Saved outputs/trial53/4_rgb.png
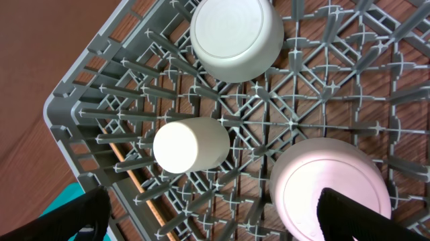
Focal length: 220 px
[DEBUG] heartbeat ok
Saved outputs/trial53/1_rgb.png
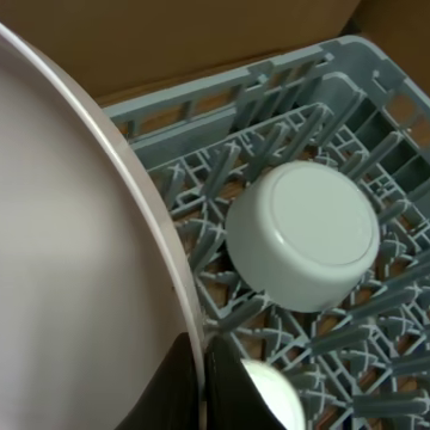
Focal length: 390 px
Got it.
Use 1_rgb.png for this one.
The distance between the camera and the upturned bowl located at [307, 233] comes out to 264mm.
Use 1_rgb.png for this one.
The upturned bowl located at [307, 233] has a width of 102mm.
